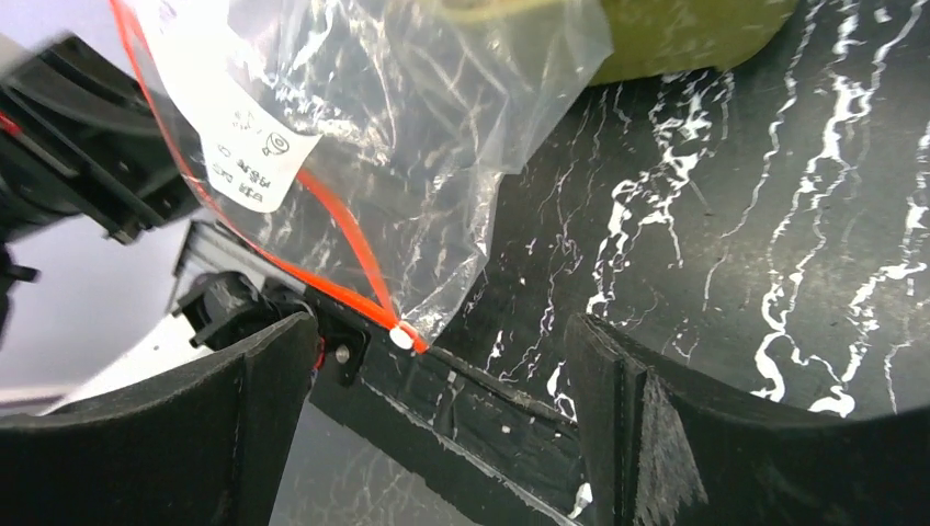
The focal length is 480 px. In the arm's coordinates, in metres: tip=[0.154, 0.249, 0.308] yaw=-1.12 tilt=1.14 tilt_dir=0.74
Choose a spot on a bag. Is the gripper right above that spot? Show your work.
Bag: pixel (279, 66)
Where the gripper would land: (635, 338)
Error right in the picture ≈ -0.078 m
Error up in the picture ≈ 0.112 m
Picture right, in the arm's axes = (cos(yaw), sin(yaw)) = (cos(-1.12), sin(-1.12)) = (0.436, -0.900)
Picture up, in the arm's axes = (-sin(yaw), cos(yaw)) = (0.900, 0.436)
Move = error right * picture right + error up * picture up = -0.078 * (0.436, -0.900) + 0.112 * (0.900, 0.436) = (0.067, 0.119) m
New position = tip + move = (0.154, 0.249) + (0.067, 0.119) = (0.221, 0.368) m
Distance to move = sqrt(0.067^2 + 0.119^2) = 0.137 m
Lined up (within 0.02 m)? 0.137 >= 0.02, so no
